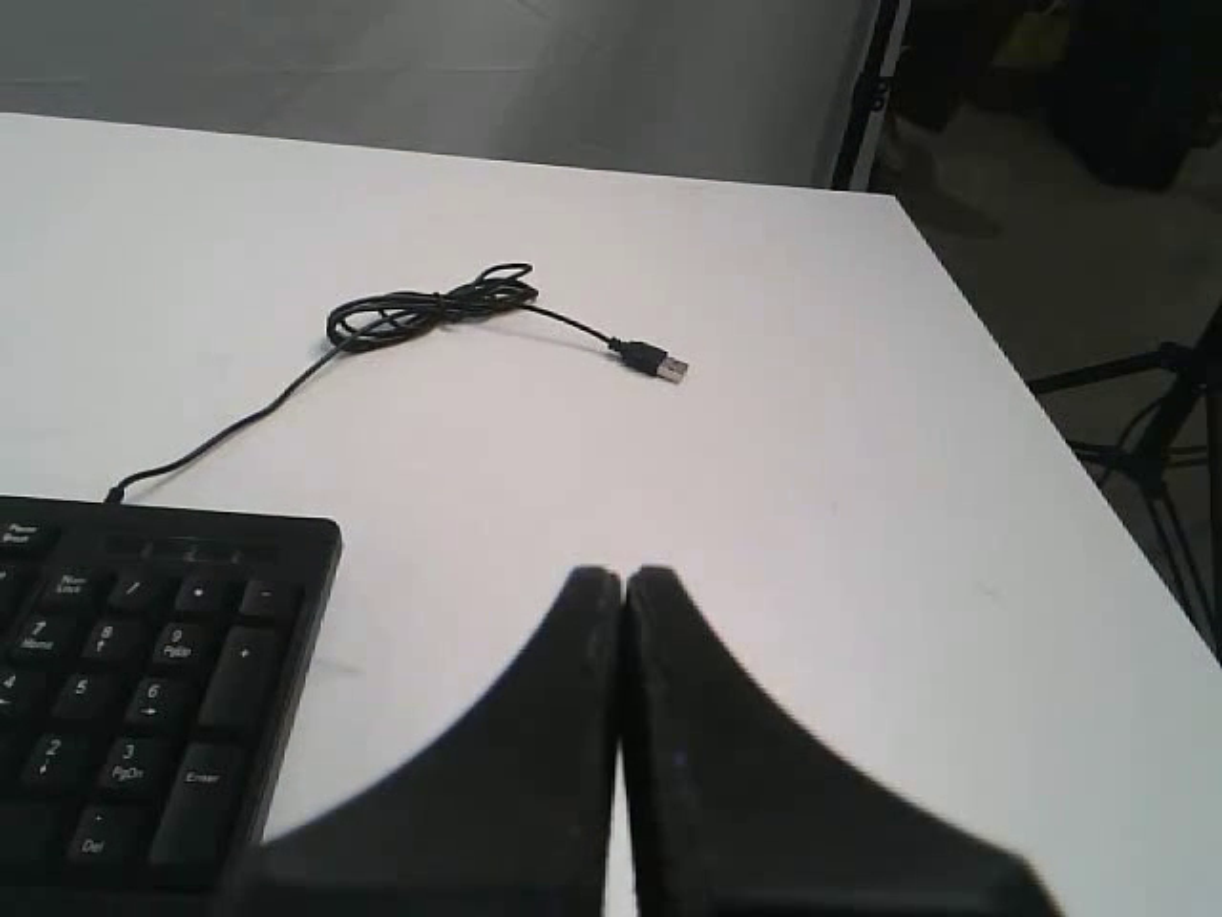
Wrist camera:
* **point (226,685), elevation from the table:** 3.0 cm
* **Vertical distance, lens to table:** 26.3 cm
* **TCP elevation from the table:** 16.4 cm
